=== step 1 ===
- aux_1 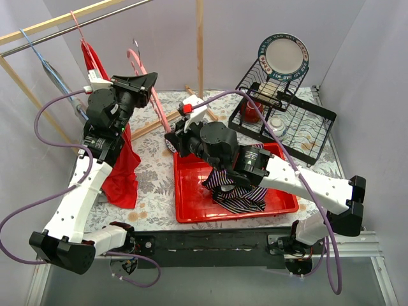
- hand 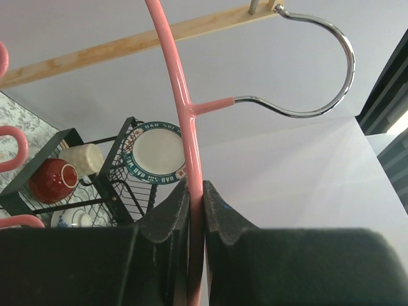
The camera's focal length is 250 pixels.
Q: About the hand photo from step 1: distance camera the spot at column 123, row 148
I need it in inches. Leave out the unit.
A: 25.8
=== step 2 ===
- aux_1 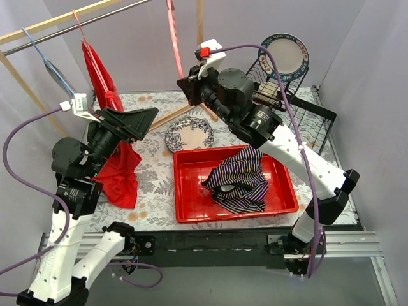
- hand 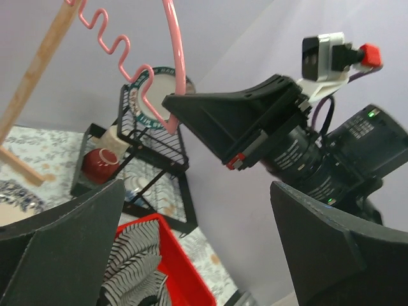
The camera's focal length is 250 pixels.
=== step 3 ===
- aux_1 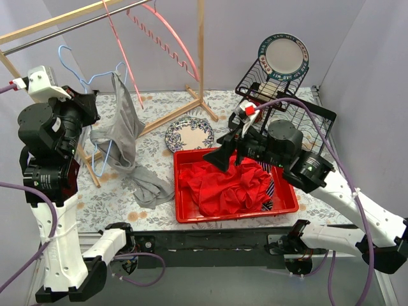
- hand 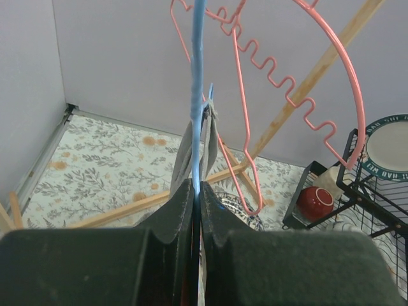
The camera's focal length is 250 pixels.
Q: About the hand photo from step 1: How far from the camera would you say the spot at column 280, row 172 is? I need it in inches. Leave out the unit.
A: 34.8
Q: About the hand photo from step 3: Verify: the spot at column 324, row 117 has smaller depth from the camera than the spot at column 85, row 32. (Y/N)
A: N
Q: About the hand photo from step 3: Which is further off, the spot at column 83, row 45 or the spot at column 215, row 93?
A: spot at column 215, row 93
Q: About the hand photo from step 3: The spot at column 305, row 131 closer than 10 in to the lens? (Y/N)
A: N
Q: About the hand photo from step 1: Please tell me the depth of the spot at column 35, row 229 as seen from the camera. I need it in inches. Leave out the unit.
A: 1.3
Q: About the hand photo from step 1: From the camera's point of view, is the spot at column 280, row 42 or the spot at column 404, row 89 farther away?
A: spot at column 404, row 89
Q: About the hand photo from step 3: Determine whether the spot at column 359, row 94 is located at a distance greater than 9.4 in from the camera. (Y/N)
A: Y
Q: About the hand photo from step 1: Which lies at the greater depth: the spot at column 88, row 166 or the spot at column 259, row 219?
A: spot at column 259, row 219
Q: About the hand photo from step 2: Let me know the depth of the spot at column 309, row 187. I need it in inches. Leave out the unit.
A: 10.1
